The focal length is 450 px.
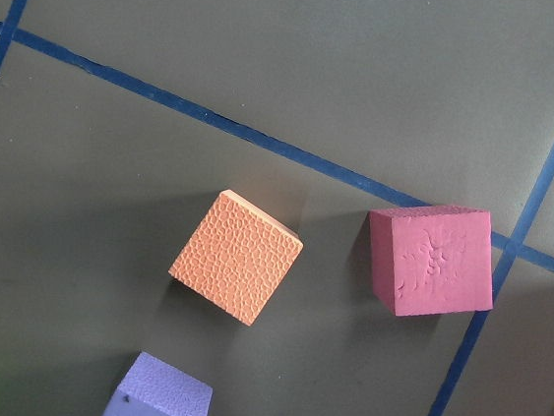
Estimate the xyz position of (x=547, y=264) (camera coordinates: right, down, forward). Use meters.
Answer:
(0.199, 0.041, 0.340)

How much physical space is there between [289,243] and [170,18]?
0.603ft

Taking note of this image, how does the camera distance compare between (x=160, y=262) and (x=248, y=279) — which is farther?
(x=160, y=262)

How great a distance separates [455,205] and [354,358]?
0.135 meters

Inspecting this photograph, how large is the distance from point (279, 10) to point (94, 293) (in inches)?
9.67

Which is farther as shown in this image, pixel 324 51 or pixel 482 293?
pixel 324 51

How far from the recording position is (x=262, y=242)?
27.4 cm

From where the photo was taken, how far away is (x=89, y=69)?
322 mm

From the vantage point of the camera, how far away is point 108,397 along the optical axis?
0.338 meters

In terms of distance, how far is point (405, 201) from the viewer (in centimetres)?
33.4

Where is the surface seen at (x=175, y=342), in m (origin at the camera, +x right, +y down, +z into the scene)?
(-0.075, 0.100, 0.336)

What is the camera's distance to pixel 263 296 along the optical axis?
0.276 metres

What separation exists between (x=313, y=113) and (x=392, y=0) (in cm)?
9.7

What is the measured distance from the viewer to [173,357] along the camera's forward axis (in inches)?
13.27

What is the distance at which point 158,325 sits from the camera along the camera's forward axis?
1.100 ft

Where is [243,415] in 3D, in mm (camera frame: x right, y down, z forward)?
(-25, 155, 341)

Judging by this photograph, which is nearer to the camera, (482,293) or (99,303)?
(482,293)

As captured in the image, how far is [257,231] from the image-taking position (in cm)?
27.4

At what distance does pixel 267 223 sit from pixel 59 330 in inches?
7.29

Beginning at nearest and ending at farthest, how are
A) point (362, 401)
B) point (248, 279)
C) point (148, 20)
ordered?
point (248, 279) → point (148, 20) → point (362, 401)

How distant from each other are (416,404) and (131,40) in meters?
0.339

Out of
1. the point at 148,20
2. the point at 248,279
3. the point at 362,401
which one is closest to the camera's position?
the point at 248,279

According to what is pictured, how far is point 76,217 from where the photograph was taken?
32.9 centimetres
